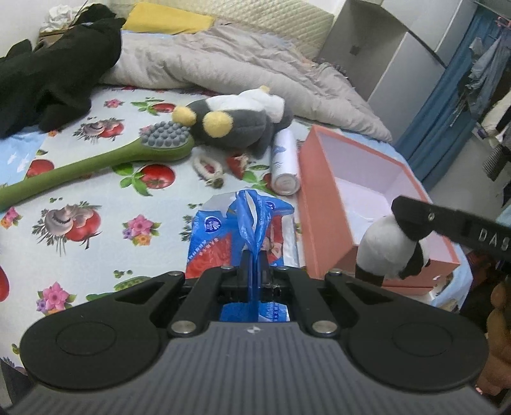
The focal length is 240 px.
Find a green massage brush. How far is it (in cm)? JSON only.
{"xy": [96, 163], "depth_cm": 35.5}
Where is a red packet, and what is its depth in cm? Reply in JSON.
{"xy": [238, 161], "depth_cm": 47.7}
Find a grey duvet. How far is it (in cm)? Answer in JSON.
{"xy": [230, 64], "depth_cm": 68.2}
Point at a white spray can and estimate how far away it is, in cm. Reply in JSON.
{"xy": [284, 166], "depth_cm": 47.4}
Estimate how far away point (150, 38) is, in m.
0.90
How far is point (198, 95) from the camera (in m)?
0.67
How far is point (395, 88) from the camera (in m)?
1.71
